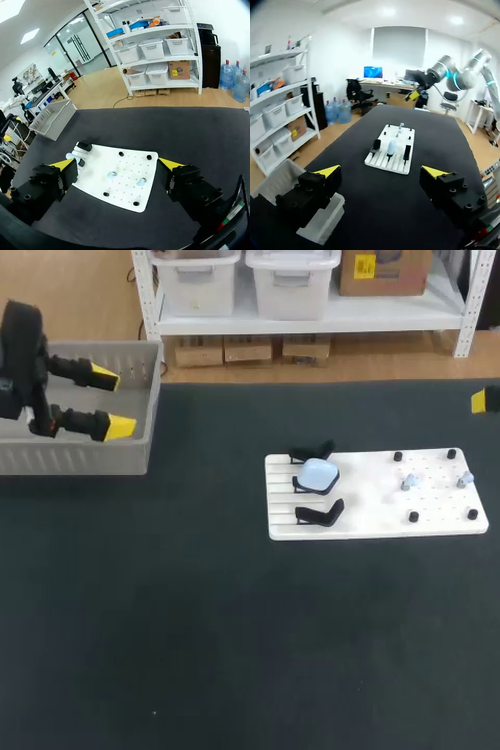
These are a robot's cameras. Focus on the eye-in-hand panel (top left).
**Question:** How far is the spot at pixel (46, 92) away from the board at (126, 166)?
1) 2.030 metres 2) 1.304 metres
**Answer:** 1

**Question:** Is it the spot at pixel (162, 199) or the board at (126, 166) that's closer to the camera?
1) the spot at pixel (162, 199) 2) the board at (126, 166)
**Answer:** 1

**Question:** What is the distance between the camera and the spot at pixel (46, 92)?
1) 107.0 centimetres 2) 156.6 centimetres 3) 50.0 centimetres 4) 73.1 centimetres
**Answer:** 2

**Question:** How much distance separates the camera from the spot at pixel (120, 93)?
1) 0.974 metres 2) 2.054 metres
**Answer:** 2

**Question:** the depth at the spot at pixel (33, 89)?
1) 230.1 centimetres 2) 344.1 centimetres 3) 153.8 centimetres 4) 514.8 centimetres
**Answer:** 3

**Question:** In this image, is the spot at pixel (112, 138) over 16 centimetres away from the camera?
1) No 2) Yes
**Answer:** 2

